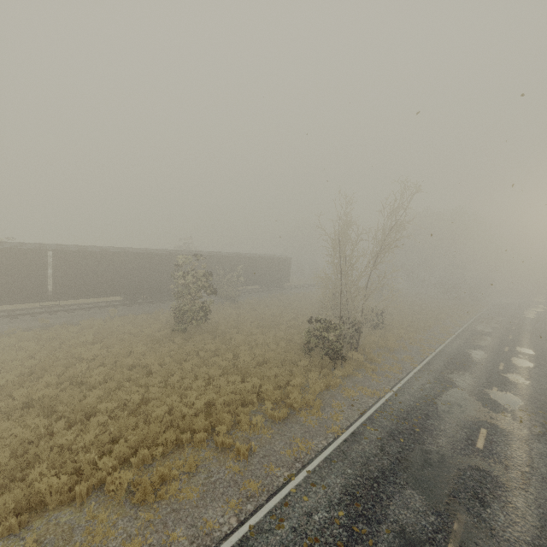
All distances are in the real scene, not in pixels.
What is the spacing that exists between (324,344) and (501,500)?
10.3 m

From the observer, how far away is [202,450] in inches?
350

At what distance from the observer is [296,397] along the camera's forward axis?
1182 cm

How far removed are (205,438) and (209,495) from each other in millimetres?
1898

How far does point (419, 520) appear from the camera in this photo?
22.5ft

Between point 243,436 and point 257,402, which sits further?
point 257,402

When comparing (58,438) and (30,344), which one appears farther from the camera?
(30,344)

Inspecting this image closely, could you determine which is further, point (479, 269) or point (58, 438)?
point (479, 269)

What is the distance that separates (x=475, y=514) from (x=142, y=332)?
19.5 metres

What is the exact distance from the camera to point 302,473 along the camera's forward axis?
813 centimetres

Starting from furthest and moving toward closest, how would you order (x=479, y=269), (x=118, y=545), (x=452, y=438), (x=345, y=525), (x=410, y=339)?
1. (x=479, y=269)
2. (x=410, y=339)
3. (x=452, y=438)
4. (x=345, y=525)
5. (x=118, y=545)

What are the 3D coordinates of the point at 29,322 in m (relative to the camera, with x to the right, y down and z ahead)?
(-16.24, 3.27, 18.20)

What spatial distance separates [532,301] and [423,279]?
2699 cm

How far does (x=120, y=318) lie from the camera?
20625mm

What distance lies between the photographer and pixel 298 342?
19.4m

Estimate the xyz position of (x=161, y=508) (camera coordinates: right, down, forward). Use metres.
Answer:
(-2.81, 5.91, 6.89)

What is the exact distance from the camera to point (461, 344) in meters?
21.7

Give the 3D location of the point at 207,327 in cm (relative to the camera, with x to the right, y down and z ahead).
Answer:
(-511, 419, 2111)

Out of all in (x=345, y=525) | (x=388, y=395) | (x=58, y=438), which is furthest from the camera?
(x=388, y=395)

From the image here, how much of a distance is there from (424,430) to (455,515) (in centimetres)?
360

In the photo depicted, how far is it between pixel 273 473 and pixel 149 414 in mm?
5244
